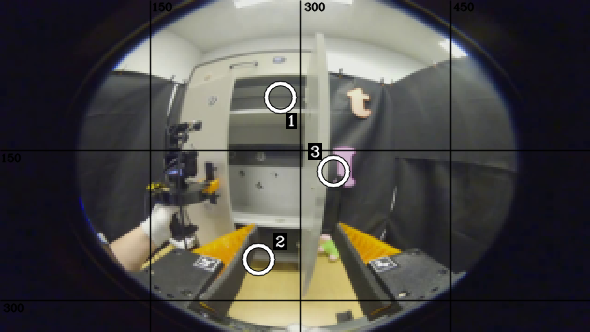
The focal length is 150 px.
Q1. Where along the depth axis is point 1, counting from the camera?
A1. About 71.8 cm.

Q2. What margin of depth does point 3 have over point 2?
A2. About 53.8 cm.

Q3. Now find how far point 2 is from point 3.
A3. About 88.9 cm.

